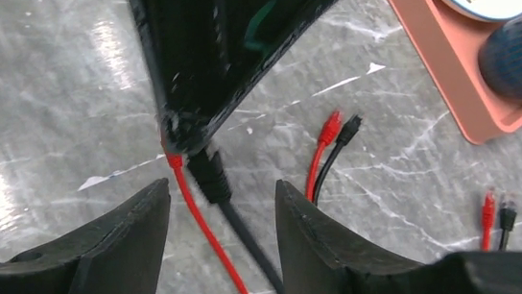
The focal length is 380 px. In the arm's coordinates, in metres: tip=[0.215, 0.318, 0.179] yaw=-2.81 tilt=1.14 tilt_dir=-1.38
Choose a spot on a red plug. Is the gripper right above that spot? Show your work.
Red plug: at (489, 200)
Where the gripper would land: (216, 191)
Error right in the image ≈ 0.325 m
Error up in the image ≈ 0.019 m, ignoring height (the point only appears below the landing spot because of the viewpoint)
Image right, in the arm's axes = (cos(yaw), sin(yaw)) = (cos(-2.81), sin(-2.81)) = (-0.946, -0.326)
Image up, in the arm's axes = (-sin(yaw), cos(yaw)) = (0.326, -0.946)
Move = error right × image right + error up × image up = 0.325 × (-0.946, -0.326) + 0.019 × (0.326, -0.946) = (-0.301, -0.124) m
New position = tip + move = (0.215, 0.318) + (-0.301, -0.124) = (-0.086, 0.194) m
Length of the move = √((-0.301)² + (-0.124)²) = 0.326 m
Lined up (within 0.02 m)? 0.326 ≥ 0.02, so no
